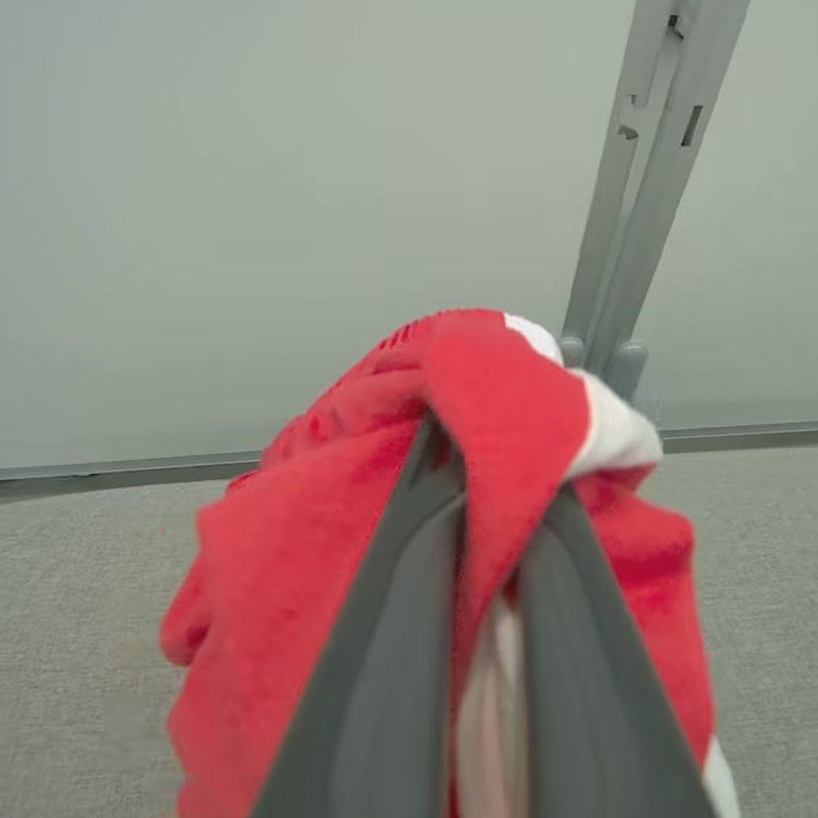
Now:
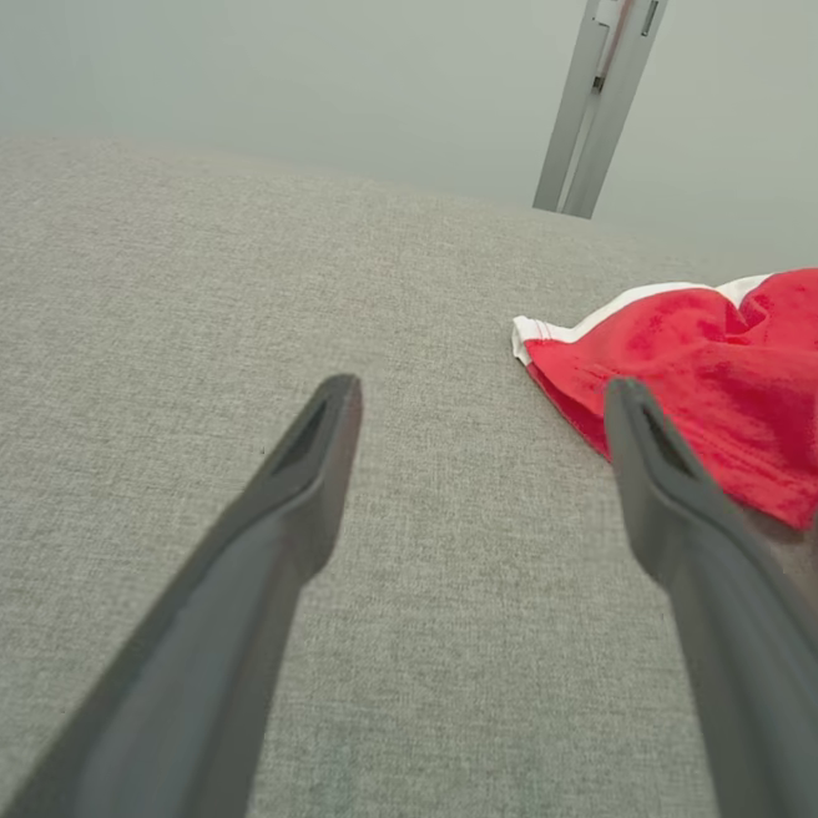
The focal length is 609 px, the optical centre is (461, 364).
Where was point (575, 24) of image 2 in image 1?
[596, 147]
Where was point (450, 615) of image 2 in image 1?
out of view
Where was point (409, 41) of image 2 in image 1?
[391, 202]
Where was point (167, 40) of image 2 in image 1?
[87, 252]
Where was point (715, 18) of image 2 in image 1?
[773, 114]
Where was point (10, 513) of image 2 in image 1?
out of view
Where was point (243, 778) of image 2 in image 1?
on the gripper
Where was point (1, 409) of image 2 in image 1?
out of view
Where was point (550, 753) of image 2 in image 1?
out of view
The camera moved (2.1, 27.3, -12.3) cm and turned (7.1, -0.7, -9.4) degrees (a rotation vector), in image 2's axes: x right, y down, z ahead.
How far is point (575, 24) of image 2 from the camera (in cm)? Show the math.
Same point in image 1: (596, 147)
Lens distortion: small
Corrected for the turn = (596, 147) rotated by (-7.1, 0.7, 9.4) degrees = (626, 252)
Shift in y = 252 − 24 = 228 px
Pixels from centre = 252 − 364 = -112 px
Depth = (focal length × move down − pixels from centre × move ahead) ÷ shift = (609 × 27.3 − (-112) × (-12.3)) ÷ 228 = (16625.7 − 1377.6) ÷ 228 = 15248.1 ÷ 228 = 66.9 cm
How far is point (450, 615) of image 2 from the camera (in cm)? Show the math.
Same point in image 1: out of view, so can't triangulate
Depth ≈ 18.4 cm
